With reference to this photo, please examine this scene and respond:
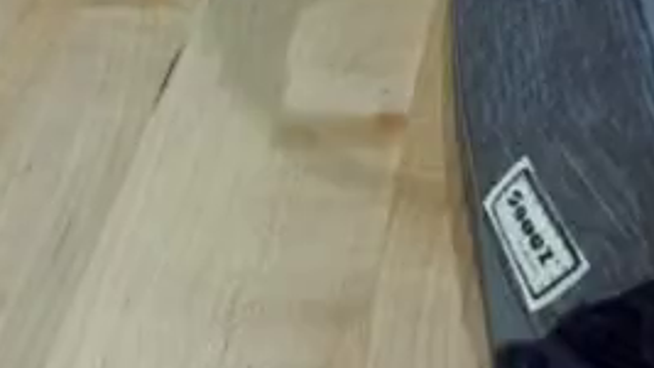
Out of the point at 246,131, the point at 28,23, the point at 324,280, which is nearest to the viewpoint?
the point at 324,280

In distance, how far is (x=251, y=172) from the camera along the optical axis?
0.310 meters

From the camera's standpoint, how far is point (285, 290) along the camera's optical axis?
0.916 feet

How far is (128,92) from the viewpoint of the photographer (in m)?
0.341

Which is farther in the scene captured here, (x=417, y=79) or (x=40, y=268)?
(x=417, y=79)

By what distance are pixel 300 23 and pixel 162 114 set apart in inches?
2.48

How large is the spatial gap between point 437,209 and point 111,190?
10.9 cm

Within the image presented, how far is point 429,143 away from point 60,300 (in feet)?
0.419

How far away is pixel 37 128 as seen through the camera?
0.335 m

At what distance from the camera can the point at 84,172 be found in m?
0.320

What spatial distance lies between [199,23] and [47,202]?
0.091 meters

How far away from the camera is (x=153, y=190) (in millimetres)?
311

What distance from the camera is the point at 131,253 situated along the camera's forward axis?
0.971 ft

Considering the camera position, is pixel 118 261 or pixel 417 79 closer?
pixel 118 261

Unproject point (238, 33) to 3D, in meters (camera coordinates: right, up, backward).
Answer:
(-0.032, 0.057, -0.352)

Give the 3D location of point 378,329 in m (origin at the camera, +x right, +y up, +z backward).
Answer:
(0.015, -0.044, -0.266)

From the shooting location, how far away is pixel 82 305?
0.287 meters

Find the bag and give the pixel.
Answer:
(593, 109)
